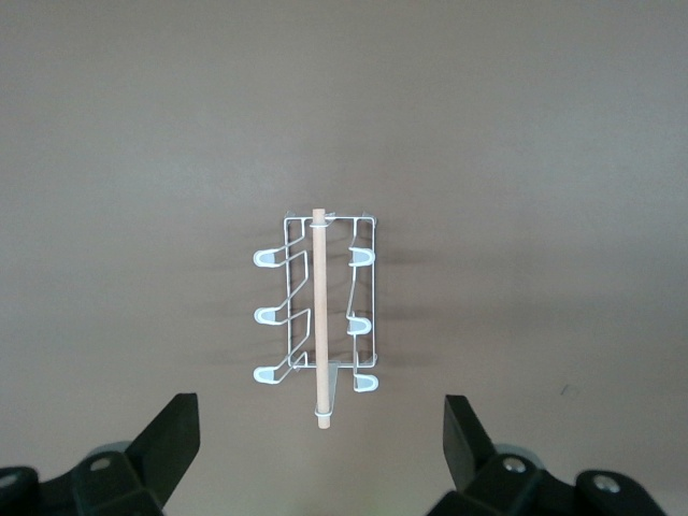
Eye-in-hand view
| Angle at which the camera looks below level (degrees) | 83 |
